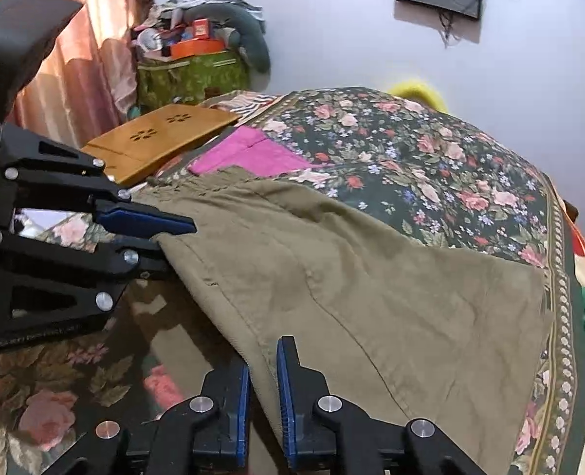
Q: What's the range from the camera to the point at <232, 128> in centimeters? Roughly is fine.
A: The point at <232, 128> appears at a camera distance of 64 cm.
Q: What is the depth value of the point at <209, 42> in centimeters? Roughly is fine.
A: The distance between the lens and the point at <209, 42> is 134 cm.
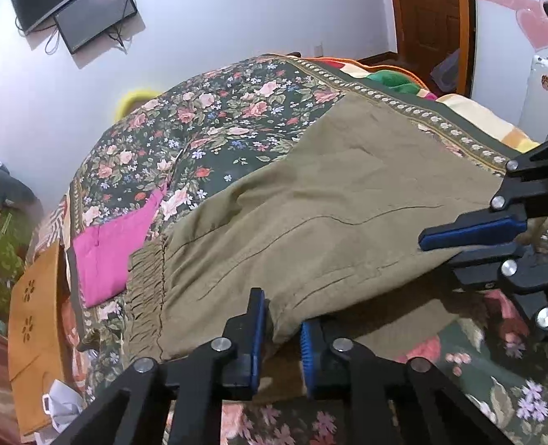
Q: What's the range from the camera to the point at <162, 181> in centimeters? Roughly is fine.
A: The point at <162, 181> appears at a camera distance of 54 cm.
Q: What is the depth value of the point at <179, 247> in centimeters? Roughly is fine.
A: The distance between the lens and the point at <179, 247> is 22 cm.
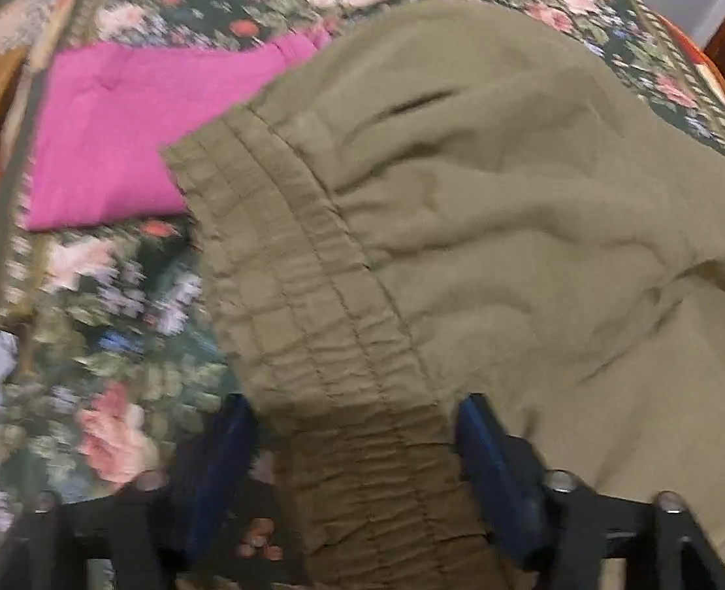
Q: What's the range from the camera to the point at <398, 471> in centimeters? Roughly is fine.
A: The point at <398, 471> appears at a camera distance of 11 cm.
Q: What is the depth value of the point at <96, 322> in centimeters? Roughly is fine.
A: The distance between the lens and the point at <96, 322> is 20 cm.
